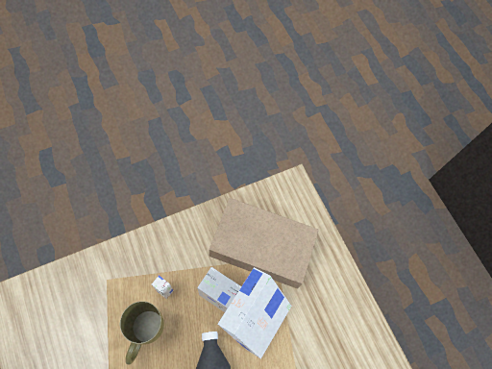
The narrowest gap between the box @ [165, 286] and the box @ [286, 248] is 0.101 m.
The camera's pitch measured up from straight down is 23 degrees.
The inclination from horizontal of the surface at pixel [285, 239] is 0 degrees.
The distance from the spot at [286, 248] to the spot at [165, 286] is 0.248 m.
